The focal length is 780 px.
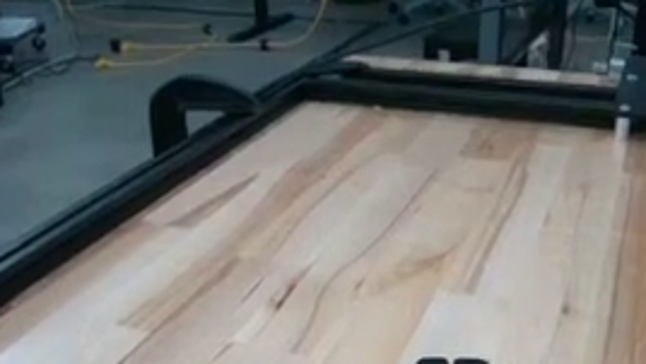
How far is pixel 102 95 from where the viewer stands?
12.983 feet

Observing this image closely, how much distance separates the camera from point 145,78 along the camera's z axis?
420.7 centimetres

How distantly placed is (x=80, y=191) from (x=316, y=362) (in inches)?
102.93

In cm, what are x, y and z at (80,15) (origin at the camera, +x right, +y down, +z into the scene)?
(-161.0, -110.0, 551.8)

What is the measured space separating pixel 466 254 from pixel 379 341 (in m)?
0.111

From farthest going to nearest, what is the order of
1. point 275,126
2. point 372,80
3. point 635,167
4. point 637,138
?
point 372,80
point 275,126
point 637,138
point 635,167

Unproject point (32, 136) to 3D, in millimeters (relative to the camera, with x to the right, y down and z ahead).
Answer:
(-1213, -184, 3424)

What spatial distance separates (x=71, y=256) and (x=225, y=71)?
3.751 meters

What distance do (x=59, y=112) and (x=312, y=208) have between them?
11.178 feet

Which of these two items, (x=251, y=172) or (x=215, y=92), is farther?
(x=215, y=92)

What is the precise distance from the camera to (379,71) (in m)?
0.835

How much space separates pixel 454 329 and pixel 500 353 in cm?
3.0

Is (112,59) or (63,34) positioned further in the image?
(63,34)

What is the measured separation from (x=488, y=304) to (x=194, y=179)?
28.0 centimetres

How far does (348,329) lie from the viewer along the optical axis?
0.411m

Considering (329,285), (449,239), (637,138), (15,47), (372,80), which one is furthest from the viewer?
(15,47)

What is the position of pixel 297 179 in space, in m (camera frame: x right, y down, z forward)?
(-0.018, -0.001, 0.607)

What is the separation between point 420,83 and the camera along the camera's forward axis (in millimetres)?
812

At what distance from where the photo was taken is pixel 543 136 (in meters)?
0.680

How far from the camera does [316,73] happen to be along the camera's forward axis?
2.709ft

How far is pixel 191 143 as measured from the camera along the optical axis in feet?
2.140

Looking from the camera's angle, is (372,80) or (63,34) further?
(63,34)

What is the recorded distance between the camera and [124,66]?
4.428 metres
